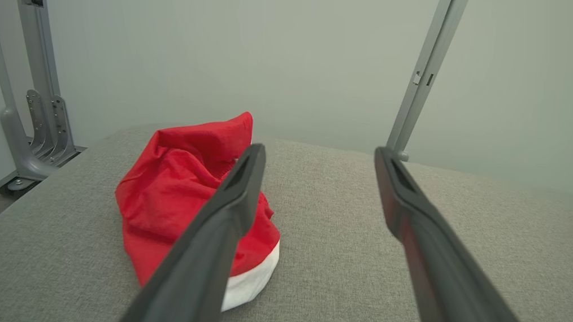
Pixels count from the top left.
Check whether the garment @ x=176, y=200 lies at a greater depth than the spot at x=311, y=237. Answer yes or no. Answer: no
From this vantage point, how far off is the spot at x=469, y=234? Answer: 33.9cm
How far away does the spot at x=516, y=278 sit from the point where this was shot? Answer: 28.9cm
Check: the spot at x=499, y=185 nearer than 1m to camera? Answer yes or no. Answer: yes
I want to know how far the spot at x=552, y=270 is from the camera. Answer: 30.5cm
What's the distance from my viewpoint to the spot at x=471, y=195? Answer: 42.0cm
